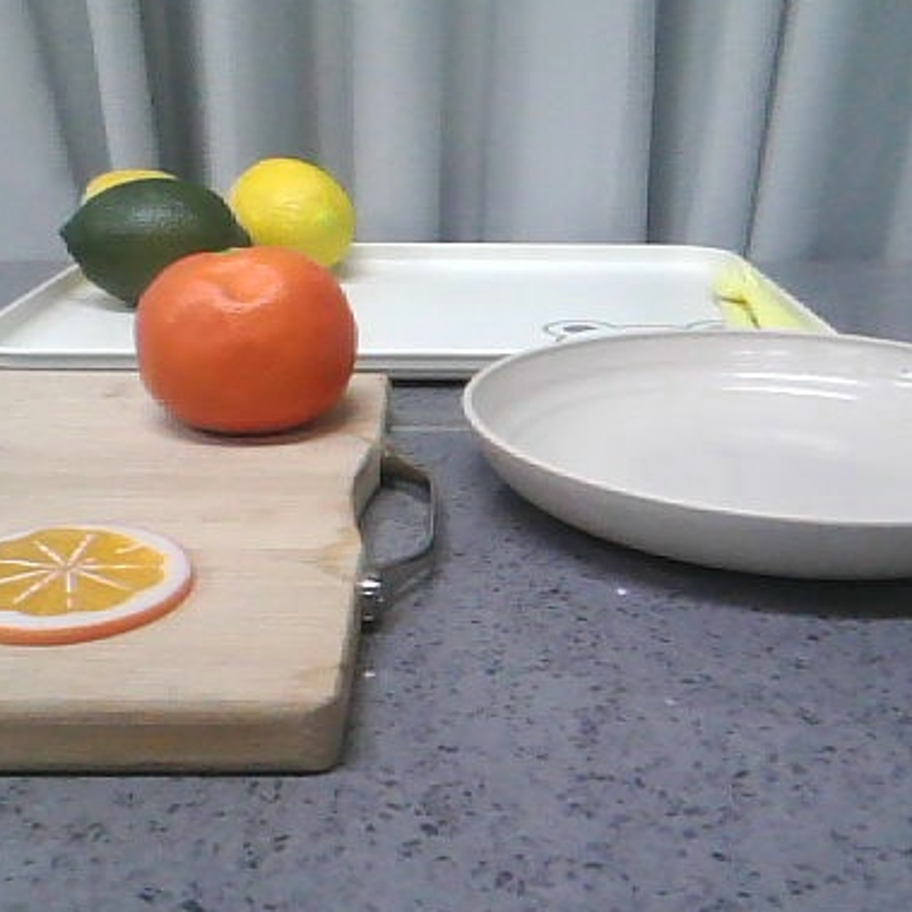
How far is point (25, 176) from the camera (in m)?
0.734
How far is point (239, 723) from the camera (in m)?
0.231
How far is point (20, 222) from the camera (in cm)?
74.4
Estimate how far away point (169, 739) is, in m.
0.232
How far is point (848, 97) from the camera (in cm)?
74.5
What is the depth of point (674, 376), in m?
0.456
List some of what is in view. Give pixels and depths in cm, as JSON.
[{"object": "grey curtain", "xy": [785, 126], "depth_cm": 73.4}]
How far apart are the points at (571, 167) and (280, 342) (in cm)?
44.3
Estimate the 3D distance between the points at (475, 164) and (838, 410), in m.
0.444
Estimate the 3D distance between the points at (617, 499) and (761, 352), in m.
0.186
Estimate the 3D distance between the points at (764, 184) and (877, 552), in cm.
52.7
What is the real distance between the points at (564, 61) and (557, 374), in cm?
37.1
